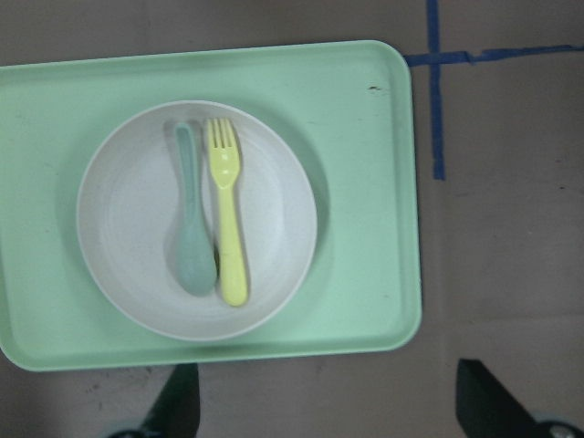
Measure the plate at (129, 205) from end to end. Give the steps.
Actual size ≈ 20.0 cm
Endpoints: (110, 134), (282, 306)
Size in the image = √((282 − 110)² + (306 − 134)²) = 243 px
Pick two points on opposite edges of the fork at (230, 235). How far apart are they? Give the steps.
Actual size ≈ 16.1 cm
Endpoints: (220, 119), (237, 306)
Size in the image = √((237 − 220)² + (306 − 119)²) = 188 px
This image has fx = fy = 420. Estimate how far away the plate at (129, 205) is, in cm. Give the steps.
Distance = focal length × actual size ÷ size in the image = 420 × 20.0 ÷ 243 = 34.6 cm
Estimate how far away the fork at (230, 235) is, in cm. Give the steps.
Distance = focal length × actual size ÷ size in the image = 420 × 16.1 ÷ 188 = 36.0 cm
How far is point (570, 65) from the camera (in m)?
0.36
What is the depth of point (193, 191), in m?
0.36
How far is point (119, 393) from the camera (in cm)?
38.5
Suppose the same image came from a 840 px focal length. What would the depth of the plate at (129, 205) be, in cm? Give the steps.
Distance = focal length × actual size ÷ size in the image = 840 × 20.0 ÷ 243 = 69.1 cm
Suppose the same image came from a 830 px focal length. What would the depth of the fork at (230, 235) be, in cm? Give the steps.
Distance = focal length × actual size ÷ size in the image = 830 × 16.1 ÷ 188 = 71.1 cm
